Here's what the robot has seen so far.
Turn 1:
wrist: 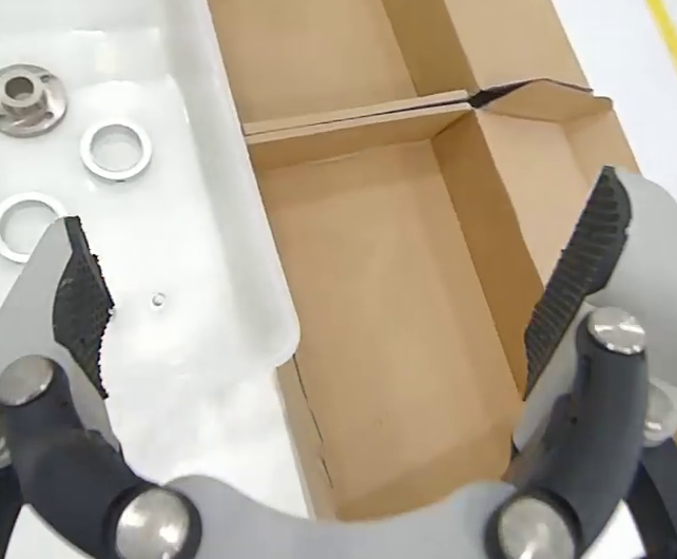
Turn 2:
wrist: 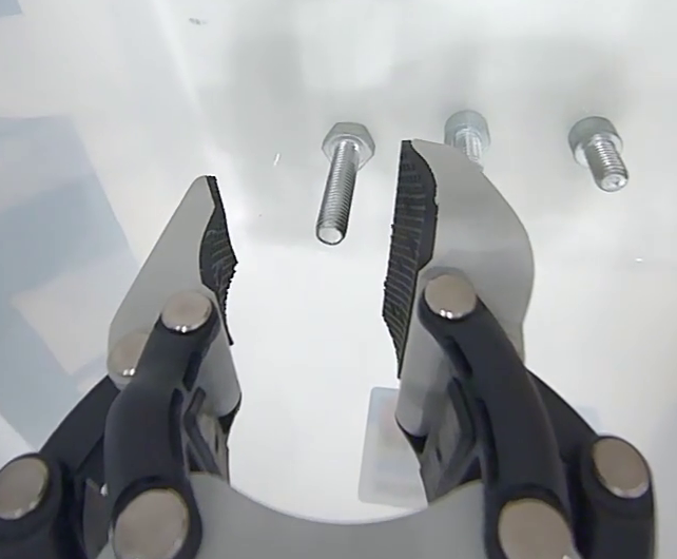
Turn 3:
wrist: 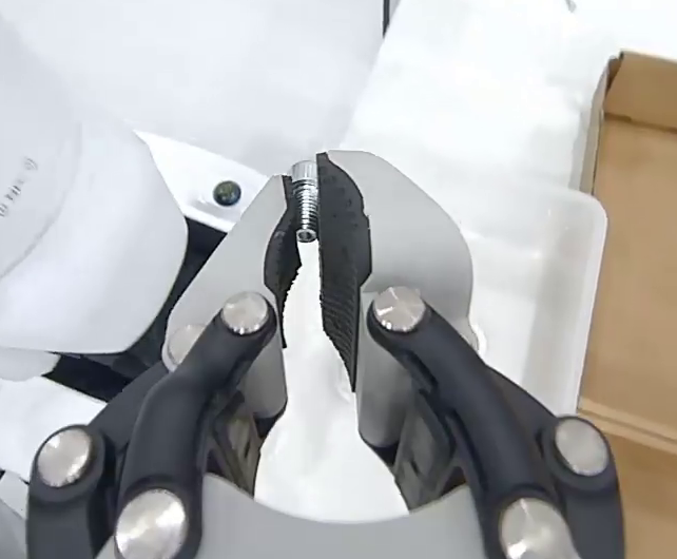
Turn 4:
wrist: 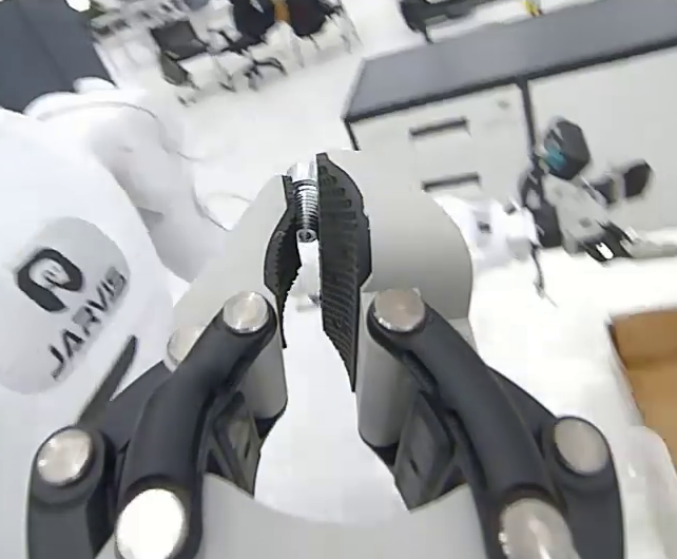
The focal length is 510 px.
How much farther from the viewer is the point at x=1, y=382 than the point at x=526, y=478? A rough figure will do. ~19 cm
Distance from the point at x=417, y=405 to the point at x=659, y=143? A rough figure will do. ~111 cm
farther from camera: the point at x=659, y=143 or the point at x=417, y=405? The point at x=659, y=143
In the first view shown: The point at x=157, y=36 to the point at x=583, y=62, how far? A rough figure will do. ~159 cm
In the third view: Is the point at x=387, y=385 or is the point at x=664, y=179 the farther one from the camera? The point at x=664, y=179
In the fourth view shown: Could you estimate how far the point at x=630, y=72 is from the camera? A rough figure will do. ~87 cm
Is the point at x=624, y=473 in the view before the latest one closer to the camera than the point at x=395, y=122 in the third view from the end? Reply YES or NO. NO
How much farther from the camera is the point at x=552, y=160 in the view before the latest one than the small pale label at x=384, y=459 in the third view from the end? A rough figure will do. 34 cm
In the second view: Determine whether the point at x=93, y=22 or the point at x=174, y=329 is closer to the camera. The point at x=174, y=329
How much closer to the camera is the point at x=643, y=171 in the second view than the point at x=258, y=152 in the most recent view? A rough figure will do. 305 cm
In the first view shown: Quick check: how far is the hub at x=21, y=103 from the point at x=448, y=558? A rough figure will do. ~40 cm
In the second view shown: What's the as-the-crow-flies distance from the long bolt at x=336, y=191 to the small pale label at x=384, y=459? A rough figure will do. ~7 cm
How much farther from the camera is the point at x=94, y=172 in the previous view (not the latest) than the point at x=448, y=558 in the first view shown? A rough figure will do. 30 cm
